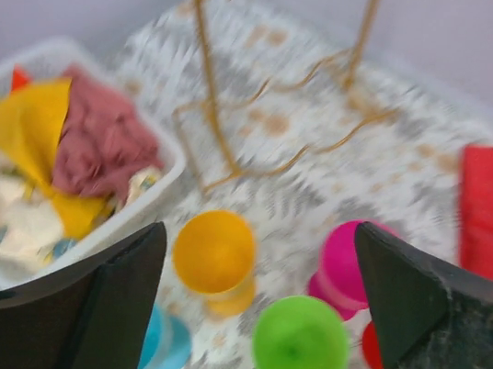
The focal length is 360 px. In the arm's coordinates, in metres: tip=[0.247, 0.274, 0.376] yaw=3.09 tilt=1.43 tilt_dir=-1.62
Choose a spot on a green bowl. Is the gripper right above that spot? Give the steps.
Green bowl: pixel (299, 341)
Going straight down, the gripper lands at: (263, 324)
Offset right in the picture ≈ 0.034 m
Offset up in the picture ≈ -0.010 m
Picture right, in the arm's axes = (cos(yaw), sin(yaw)) = (cos(3.09), sin(3.09)) = (-0.999, 0.052)
Picture up, in the arm's axes = (-sin(yaw), cos(yaw)) = (-0.052, -0.999)
Move = offset right × picture right + offset up × picture up = 0.034 × (-0.999, 0.052) + (-0.010) × (-0.052, -0.999) = (-0.033, 0.012) m
New position = tip + move = (0.247, 0.274) + (-0.033, 0.012) = (0.214, 0.286) m
Distance to move = √((-0.033)² + 0.012²) = 0.035 m
Lined up (within 0.02 m)? 0.035 ≥ 0.02, so no
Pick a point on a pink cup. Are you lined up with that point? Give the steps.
Pink cup: pixel (334, 285)
Going straight down, the gripper lands at: (263, 324)
Offset right in the picture ≈ 0.064 m
Offset up in the picture ≈ 0.032 m
Picture right, in the arm's axes = (cos(yaw), sin(yaw)) = (cos(3.09), sin(3.09)) = (-0.999, 0.052)
Picture up, in the arm's axes = (-sin(yaw), cos(yaw)) = (-0.052, -0.999)
Move = offset right × picture right + offset up × picture up = 0.064 × (-0.999, 0.052) + 0.032 × (-0.052, -0.999) = (-0.066, -0.029) m
New position = tip + move = (0.247, 0.274) + (-0.066, -0.029) = (0.181, 0.245) m
Distance to move = √((-0.066)² + (-0.029)²) = 0.072 m
Lined up (within 0.02 m)? 0.072 ≥ 0.02, so no
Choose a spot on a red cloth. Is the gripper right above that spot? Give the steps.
Red cloth: pixel (105, 144)
Going straight down, the gripper lands at: (263, 324)
Offset right in the picture ≈ -0.210 m
Offset up in the picture ≈ 0.231 m
Picture right, in the arm's axes = (cos(yaw), sin(yaw)) = (cos(3.09), sin(3.09)) = (-0.999, 0.052)
Picture up, in the arm's axes = (-sin(yaw), cos(yaw)) = (-0.052, -0.999)
Move = offset right × picture right + offset up × picture up = -0.210 × (-0.999, 0.052) + 0.231 × (-0.052, -0.999) = (0.198, -0.242) m
New position = tip + move = (0.247, 0.274) + (0.198, -0.242) = (0.445, 0.032) m
Distance to move = √(0.198² + (-0.242)²) = 0.313 m
Lined up (within 0.02 m)? 0.313 ≥ 0.02, so no
